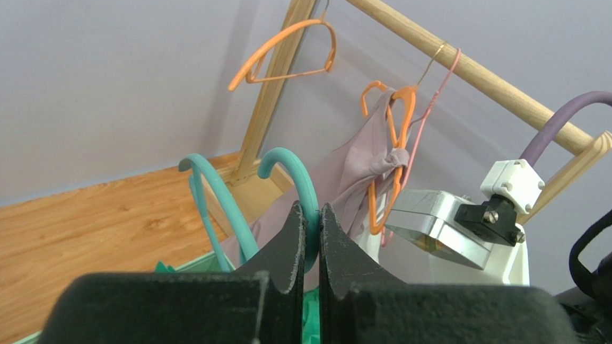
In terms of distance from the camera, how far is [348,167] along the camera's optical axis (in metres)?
0.570

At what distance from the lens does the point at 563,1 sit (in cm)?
50.8

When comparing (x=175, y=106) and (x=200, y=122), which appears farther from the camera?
(x=200, y=122)

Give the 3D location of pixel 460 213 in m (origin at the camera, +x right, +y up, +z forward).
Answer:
(0.071, -0.019, 0.157)

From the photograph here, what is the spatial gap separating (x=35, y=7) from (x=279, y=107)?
586mm

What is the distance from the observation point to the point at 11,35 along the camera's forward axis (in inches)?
19.89

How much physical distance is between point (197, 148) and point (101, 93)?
1.004ft

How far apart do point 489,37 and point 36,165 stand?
0.865 metres

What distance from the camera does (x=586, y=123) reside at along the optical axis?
52.6 cm

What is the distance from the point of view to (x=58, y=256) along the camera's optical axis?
63.4cm

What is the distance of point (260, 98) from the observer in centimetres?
76.1

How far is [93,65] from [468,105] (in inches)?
27.01

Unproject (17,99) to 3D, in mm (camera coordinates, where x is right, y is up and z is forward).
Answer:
(-469, 118, 567)

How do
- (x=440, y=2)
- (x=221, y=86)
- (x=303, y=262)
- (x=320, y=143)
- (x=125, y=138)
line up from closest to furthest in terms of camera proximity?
(x=303, y=262)
(x=440, y=2)
(x=125, y=138)
(x=221, y=86)
(x=320, y=143)

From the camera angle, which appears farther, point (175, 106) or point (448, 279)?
point (175, 106)

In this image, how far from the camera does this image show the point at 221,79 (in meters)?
0.826

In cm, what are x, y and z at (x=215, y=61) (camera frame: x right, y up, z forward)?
(-20.4, 25.0, 77.8)

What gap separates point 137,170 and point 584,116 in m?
0.907

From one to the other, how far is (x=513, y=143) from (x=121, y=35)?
0.724m

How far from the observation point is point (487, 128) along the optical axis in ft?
2.063

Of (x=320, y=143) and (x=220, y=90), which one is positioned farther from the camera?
(x=320, y=143)

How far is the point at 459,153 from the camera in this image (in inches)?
26.66

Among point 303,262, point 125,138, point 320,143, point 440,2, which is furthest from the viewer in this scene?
point 320,143
